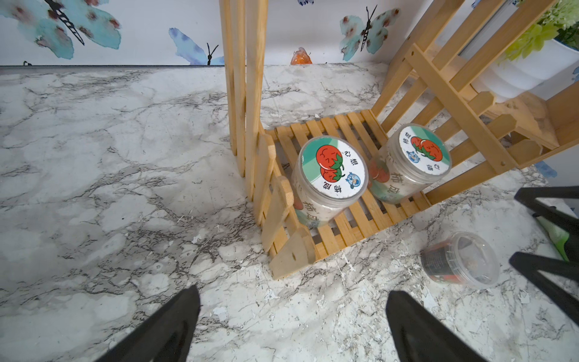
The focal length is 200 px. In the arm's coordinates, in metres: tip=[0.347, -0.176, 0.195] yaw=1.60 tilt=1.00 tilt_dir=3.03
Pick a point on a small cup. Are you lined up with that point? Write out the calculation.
Small cup: at (460, 260)
Where the gripper would land, going straight down: (259, 304)
Gap right in the image: about 0.250 m
Gap up in the image: about 0.047 m
Image right, in the arm's axes = (cos(yaw), sin(yaw)) = (cos(1.60), sin(1.60)) = (-0.029, 1.000)
Image up, in the arm's axes = (-sin(yaw), cos(yaw)) = (-1.000, -0.029)
Move = gap right * image right + gap up * image up = 0.250 * (-0.029, 1.000) + 0.047 * (-1.000, -0.029) = (-0.054, 0.249) m
New position = tip + move = (0.347, -0.176) + (-0.054, 0.249) = (0.293, 0.073) m
Distance to move = sqrt((-0.054)^2 + 0.249^2) = 0.255 m
Lined up (within 0.02 m)? 0.255 >= 0.02, so no
